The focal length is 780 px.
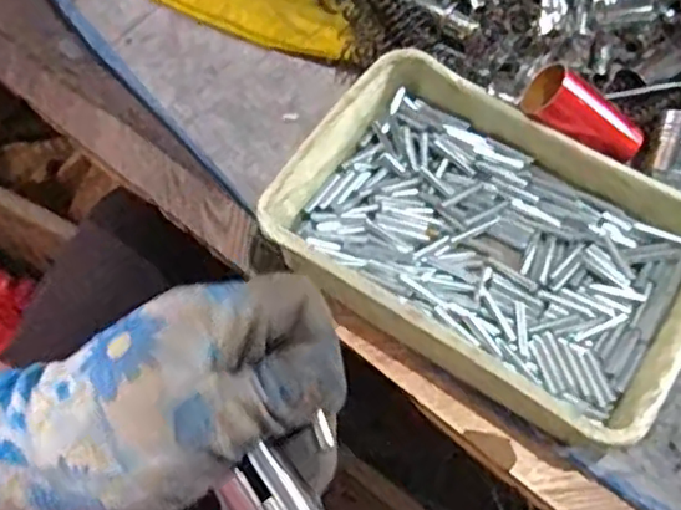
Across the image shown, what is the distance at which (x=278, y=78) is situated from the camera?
45.7 centimetres

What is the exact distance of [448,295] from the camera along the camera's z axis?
392mm

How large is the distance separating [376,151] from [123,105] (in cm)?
14.9

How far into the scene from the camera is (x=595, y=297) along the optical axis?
392mm

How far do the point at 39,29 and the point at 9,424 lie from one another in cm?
30.3

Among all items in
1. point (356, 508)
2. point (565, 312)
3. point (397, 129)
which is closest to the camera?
point (565, 312)

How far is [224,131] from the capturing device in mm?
443

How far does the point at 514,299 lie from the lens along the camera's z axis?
392mm

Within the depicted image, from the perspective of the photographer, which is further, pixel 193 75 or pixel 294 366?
pixel 193 75

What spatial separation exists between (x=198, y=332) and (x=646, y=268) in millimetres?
249

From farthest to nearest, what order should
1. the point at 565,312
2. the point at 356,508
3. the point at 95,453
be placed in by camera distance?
1. the point at 356,508
2. the point at 565,312
3. the point at 95,453

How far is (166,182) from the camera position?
42.7cm

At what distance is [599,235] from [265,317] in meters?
0.217

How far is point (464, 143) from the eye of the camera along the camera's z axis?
42.8cm

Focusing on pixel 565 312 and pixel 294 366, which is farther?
pixel 565 312

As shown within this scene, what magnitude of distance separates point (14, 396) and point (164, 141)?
21.3 cm

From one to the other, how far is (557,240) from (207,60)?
0.228 metres

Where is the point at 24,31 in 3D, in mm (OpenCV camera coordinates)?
(-191, -135, 474)

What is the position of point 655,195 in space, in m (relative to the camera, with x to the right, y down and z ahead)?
(0.158, -0.030, 0.389)

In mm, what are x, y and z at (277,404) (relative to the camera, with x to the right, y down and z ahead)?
(-20, 48, 250)

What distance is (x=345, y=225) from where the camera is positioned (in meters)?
0.404

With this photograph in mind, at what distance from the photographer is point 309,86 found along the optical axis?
0.457 meters

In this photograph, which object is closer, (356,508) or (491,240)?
(491,240)
